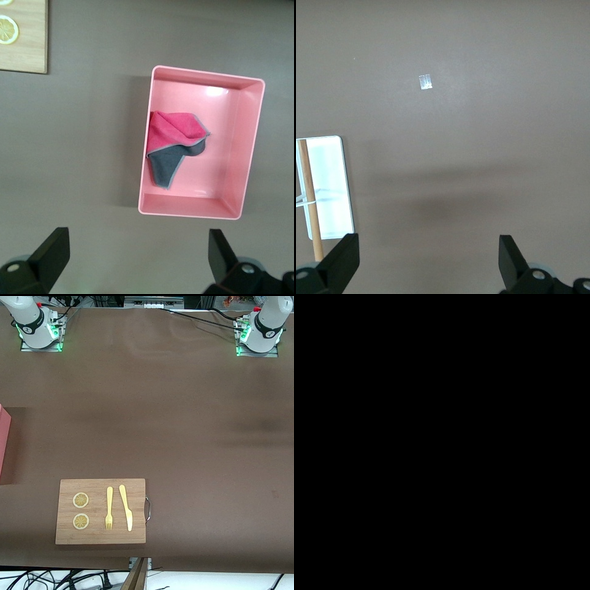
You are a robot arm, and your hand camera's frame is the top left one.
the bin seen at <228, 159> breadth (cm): 25
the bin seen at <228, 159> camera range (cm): 63
